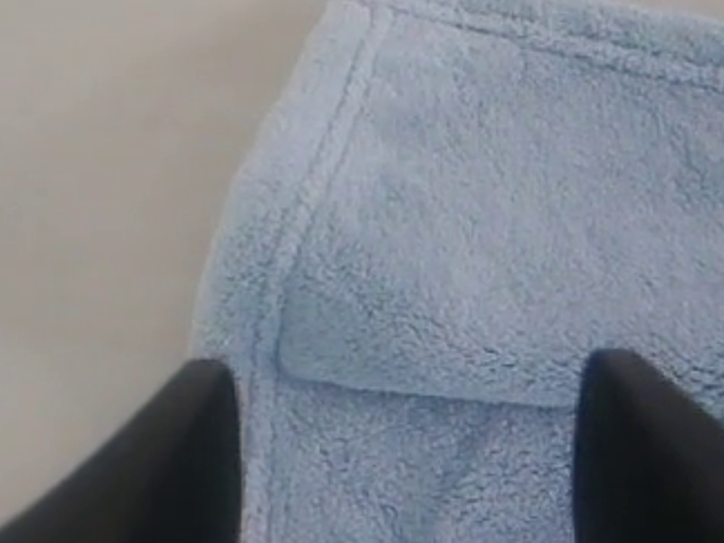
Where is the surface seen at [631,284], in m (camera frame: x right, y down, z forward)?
(0.071, 0.004, 0.290)

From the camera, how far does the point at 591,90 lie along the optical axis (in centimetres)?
31.3

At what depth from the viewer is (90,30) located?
352 mm

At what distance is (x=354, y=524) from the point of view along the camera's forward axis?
0.916ft

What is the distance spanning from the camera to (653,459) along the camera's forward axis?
0.093 metres

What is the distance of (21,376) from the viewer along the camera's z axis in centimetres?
31.2

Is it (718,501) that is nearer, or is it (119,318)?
(718,501)

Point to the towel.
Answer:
[637,222]

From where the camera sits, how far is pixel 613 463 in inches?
4.14

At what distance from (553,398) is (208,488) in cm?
18.8

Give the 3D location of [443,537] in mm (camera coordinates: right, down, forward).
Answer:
(20, 65, 274)

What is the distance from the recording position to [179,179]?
0.326 m

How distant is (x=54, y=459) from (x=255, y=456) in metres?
0.055

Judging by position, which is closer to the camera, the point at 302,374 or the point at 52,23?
the point at 302,374

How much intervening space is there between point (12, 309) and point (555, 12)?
0.589 ft

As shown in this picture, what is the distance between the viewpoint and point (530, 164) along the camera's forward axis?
30.7cm

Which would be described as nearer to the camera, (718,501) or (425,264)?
(718,501)

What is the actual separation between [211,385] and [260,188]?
0.211m
